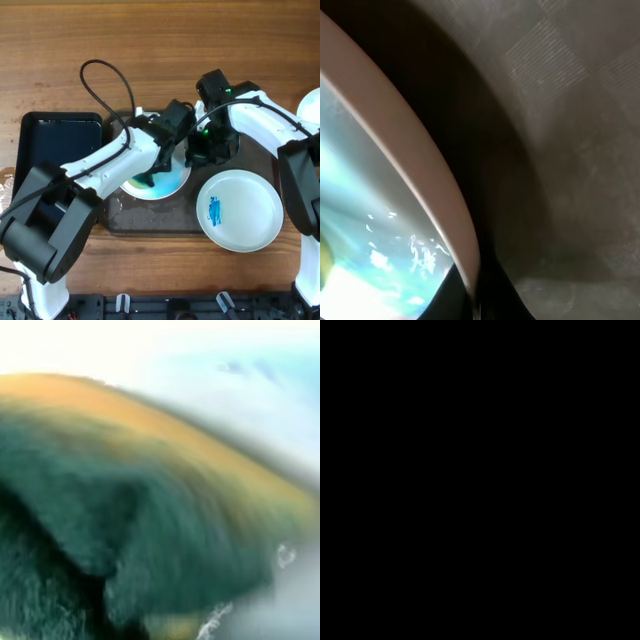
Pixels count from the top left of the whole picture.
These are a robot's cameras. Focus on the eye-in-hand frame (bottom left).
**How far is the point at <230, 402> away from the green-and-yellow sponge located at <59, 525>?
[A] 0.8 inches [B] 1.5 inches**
B

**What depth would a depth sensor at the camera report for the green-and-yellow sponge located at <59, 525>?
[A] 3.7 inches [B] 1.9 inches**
A

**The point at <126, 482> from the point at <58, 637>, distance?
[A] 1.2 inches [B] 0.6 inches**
A

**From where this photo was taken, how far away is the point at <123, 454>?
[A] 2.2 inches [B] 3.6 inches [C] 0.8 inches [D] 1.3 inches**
B

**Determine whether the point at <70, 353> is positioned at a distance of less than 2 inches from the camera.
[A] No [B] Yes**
A

